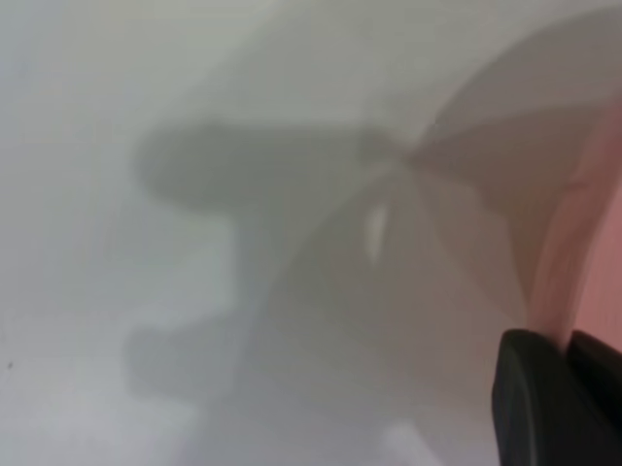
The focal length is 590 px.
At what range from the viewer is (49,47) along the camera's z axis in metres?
0.199

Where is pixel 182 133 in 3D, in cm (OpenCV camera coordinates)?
(-4.7, -3.7, 20.7)

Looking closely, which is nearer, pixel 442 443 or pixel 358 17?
pixel 358 17

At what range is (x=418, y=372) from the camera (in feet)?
0.739

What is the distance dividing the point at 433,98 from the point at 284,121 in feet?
0.177

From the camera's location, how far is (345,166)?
8.39 inches

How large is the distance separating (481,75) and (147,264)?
137mm

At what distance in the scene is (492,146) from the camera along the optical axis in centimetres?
21.7

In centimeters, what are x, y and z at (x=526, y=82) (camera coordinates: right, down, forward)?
(7.5, -5.7, 21.5)

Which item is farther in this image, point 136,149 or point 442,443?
point 442,443

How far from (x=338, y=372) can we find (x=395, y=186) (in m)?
0.072

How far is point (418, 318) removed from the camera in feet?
0.731

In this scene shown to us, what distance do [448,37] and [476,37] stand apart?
0.010 metres

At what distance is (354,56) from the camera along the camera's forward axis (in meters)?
0.209

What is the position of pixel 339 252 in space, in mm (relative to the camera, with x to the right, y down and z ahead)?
(8, 5, 217)

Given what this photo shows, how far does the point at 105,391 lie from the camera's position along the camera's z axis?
21.6 centimetres

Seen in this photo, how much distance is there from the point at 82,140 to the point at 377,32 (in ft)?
0.354

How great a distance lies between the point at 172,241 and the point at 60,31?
78 mm

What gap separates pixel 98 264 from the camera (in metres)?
0.210

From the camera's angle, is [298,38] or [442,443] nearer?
[298,38]

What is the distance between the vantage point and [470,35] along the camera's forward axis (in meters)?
0.211
